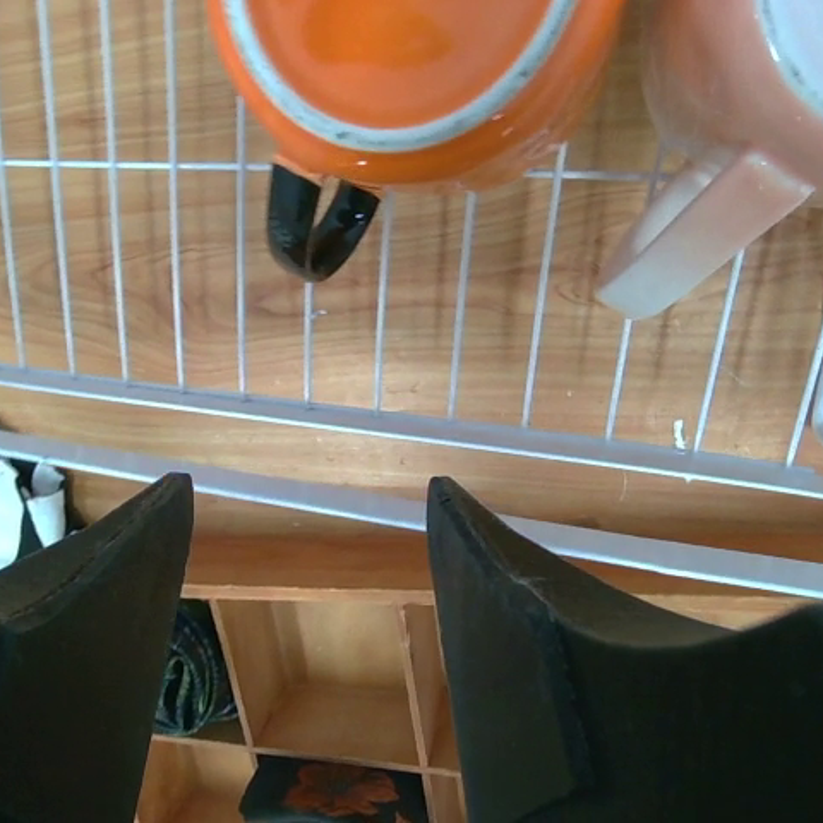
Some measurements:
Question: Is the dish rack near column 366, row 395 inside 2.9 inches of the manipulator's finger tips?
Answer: no

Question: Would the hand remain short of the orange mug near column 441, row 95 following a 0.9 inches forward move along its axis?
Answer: yes

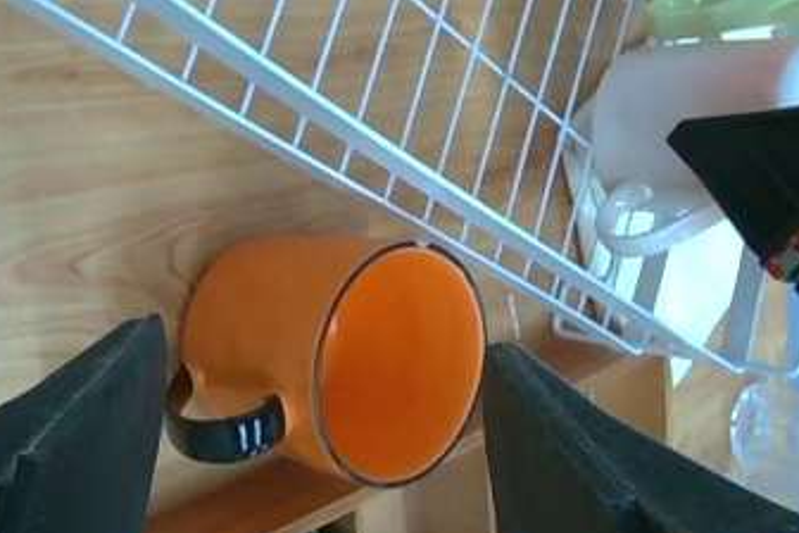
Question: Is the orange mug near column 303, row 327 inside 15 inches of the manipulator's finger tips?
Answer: yes

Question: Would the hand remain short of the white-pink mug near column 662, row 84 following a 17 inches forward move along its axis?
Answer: no

